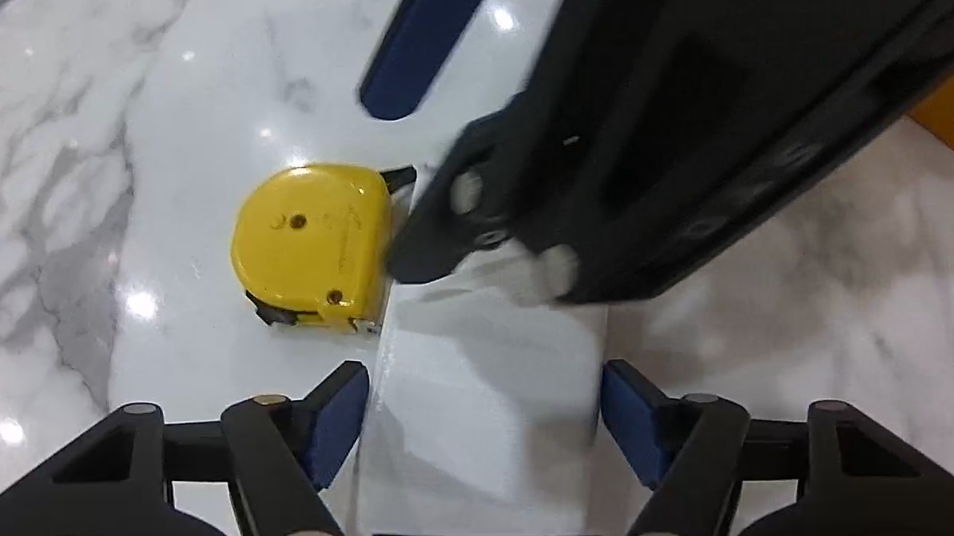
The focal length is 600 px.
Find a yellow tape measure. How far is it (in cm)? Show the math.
Position in the image: (310, 245)
Edge pixels: (311, 326), (327, 163)
Apparent span = √((327 − 311)² + (326 − 163)²) = 164 px
Real span ≈ 6.1 cm
Distance from the camera = focal length × real span ÷ apparent span = 600 × 6.1 ÷ 164 = 22.3 cm
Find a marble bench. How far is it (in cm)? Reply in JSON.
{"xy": [86, 57], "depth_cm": 29.4}
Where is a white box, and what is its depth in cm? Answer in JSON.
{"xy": [486, 385], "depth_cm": 13.8}
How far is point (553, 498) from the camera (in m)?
0.128
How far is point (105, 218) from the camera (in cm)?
24.0
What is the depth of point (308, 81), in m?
0.274
